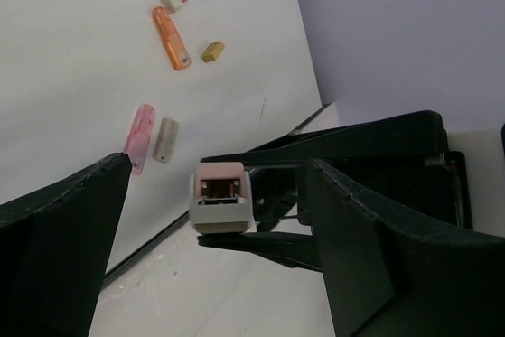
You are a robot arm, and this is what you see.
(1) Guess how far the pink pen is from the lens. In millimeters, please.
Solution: 415 mm.
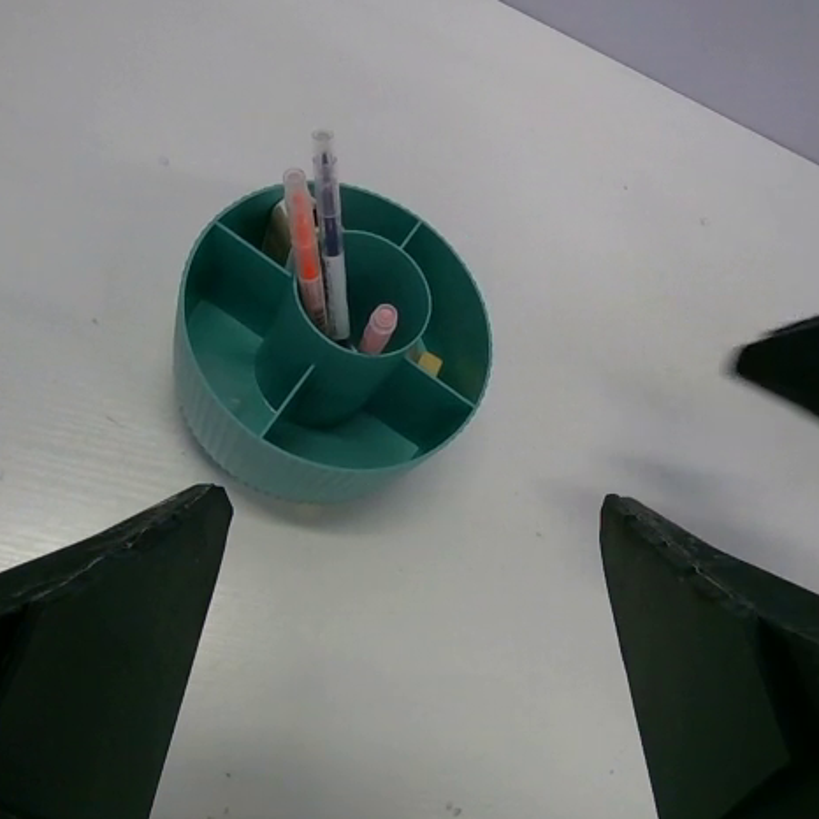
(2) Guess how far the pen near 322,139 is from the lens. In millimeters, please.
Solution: 254 mm.
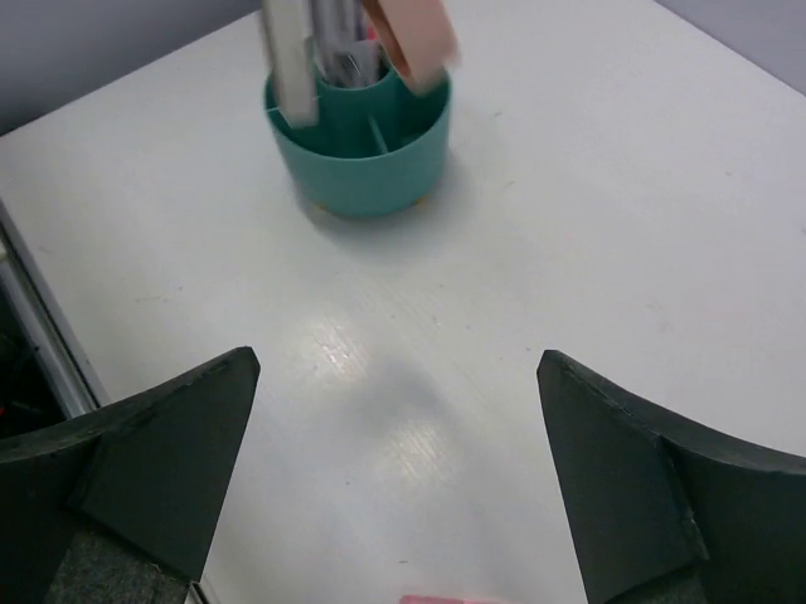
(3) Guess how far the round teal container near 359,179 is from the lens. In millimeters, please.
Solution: 377 mm.
